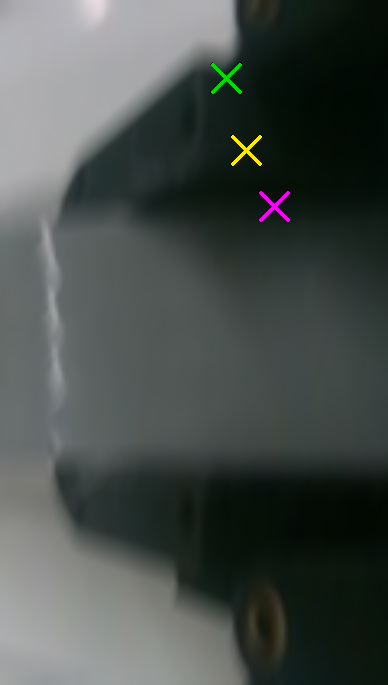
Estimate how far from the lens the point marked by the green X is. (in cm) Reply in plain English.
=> 8.0 centimeters from the camera.
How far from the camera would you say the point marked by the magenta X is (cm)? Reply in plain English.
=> That's 9.1 centimeters.
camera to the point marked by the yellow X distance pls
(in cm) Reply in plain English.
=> The camera is 8.0 centimeters from the point marked by the yellow X.
